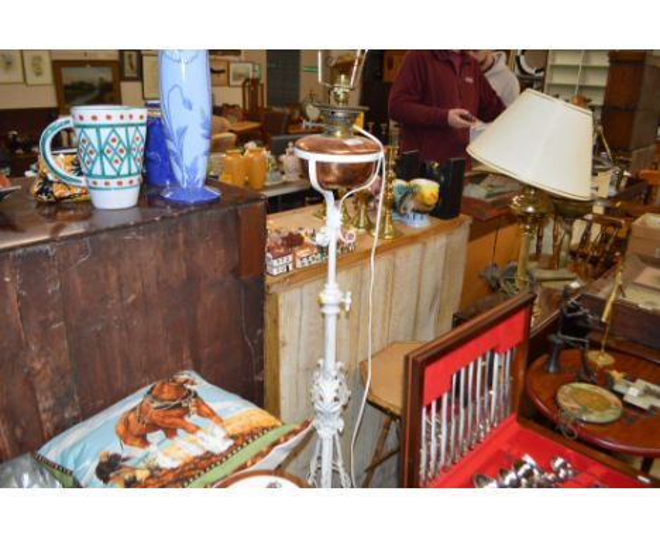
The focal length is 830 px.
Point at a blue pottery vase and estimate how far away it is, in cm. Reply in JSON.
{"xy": [186, 123], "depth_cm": 134.4}
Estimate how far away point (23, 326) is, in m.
1.215
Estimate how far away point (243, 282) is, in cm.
147.8
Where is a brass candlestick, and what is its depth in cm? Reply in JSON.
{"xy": [607, 321], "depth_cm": 180.9}
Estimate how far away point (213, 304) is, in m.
1.438
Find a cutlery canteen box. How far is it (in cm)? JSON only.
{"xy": [485, 411], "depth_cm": 151.1}
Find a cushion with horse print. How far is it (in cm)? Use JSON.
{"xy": [169, 439], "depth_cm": 123.8}
